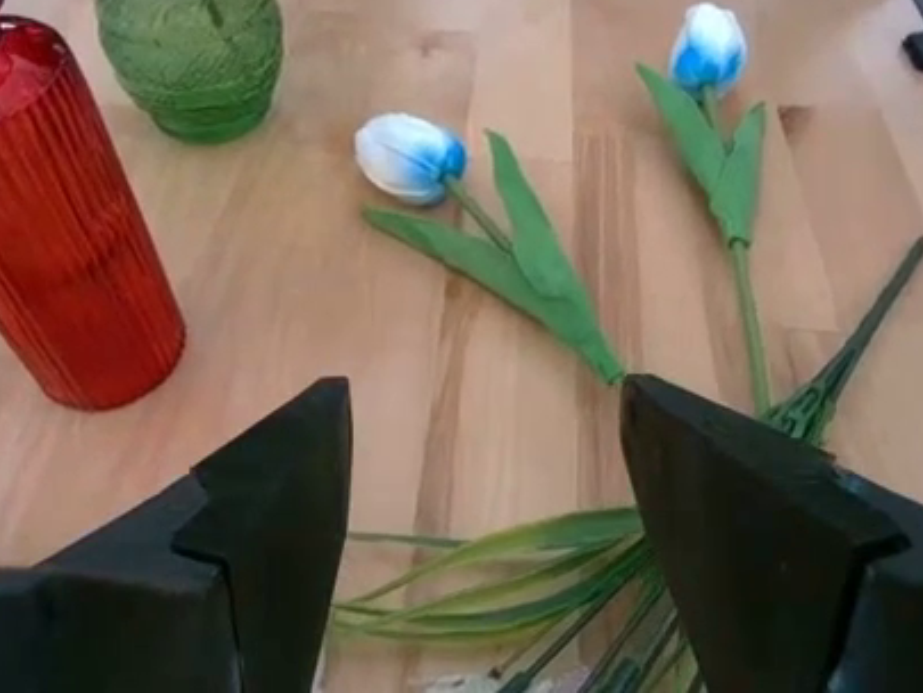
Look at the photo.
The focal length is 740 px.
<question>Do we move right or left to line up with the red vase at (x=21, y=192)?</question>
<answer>To center on the red vase at (x=21, y=192), the arm must translate left.</answer>
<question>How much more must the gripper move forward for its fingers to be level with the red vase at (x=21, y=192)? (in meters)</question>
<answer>Counting only the direction the gripper points, the red vase at (x=21, y=192) is ahead of the jaw tips by 0.078 meters.</answer>
